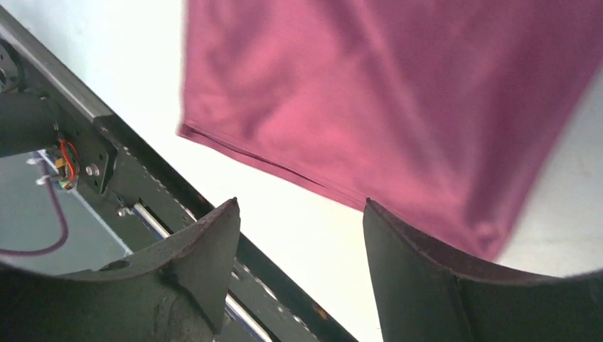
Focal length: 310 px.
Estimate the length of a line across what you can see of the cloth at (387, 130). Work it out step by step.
True span ≈ 25.5 cm
Endpoints: (180, 130), (561, 130)
Span in pixels = 561 - 180 = 381 px
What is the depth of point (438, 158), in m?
0.174
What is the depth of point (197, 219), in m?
0.293
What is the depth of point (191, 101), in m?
0.251
